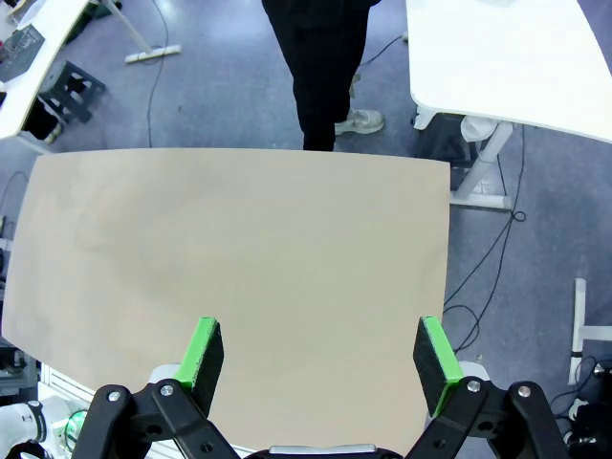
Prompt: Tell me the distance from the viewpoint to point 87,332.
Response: Approx. 68.9 cm.

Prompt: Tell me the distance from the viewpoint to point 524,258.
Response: Approx. 137.3 cm.

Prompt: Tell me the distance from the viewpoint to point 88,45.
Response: Approx. 231.6 cm.

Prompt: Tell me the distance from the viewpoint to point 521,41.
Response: Approx. 67.0 cm.

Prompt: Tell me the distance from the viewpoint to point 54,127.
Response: Approx. 204.5 cm.

